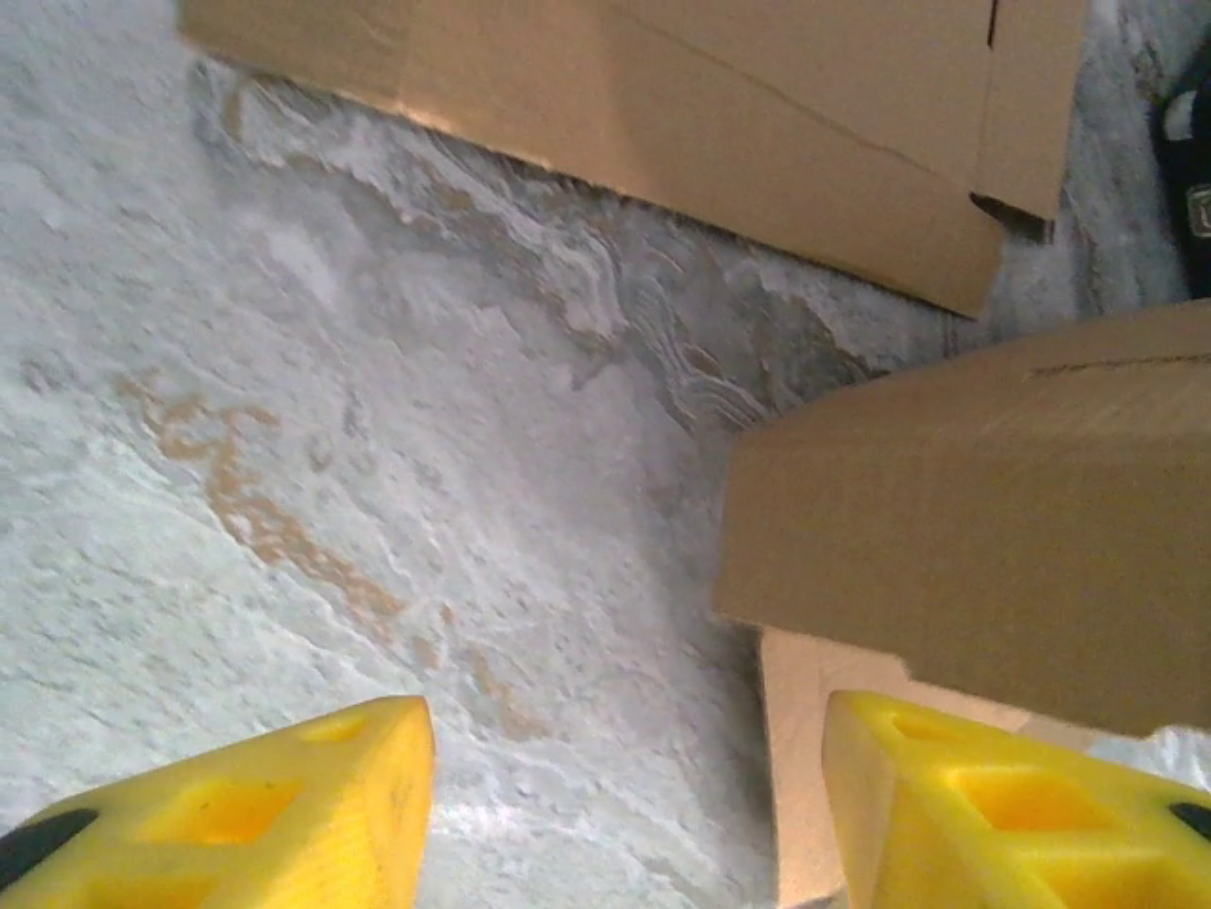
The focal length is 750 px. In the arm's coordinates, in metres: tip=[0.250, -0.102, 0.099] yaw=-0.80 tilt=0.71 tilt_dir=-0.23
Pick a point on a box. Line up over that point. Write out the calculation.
Box: at (835, 131)
Spot straight below the gripper: (393, 588)
Gap right in the picture ≈ 0.130 m
Gap up in the picture ≈ 0.119 m
Picture right, in the arm's axes = (cos(yaw), sin(yaw)) = (cos(-0.80), sin(-0.80)) = (0.697, -0.717)
Picture up, in the arm's axes = (-sin(yaw), cos(yaw)) = (0.717, 0.697)
Move = gap right × picture right + gap up × picture up = 0.130 × (0.697, -0.717) + 0.119 × (0.717, 0.697) = (0.176, -0.010) m
Target = tip + move = (0.250, -0.102) + (0.176, -0.010) = (0.426, -0.112) m
Length of the move = √(0.176² + (-0.010)²) = 0.176 m
Lined up before moving (within 0.02 m)? 0.176 ≥ 0.02, so no
